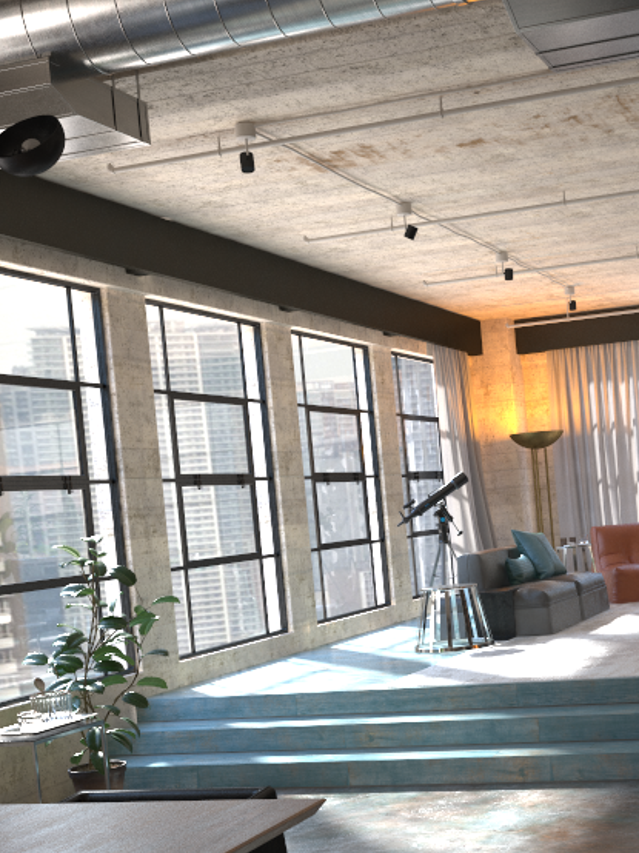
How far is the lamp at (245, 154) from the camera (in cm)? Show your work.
Opposite edges: (243, 120), (251, 173)
True size ≈ 28.3 cm
Size in the image = sqrt((251 - 243)^2 + (173 - 120)^2) = 54 px
Focal length ≈ 1370 px
Distance from the camera = focal length * true size / size in the image = 1370 * 28.3 / 54 = 718.0 cm
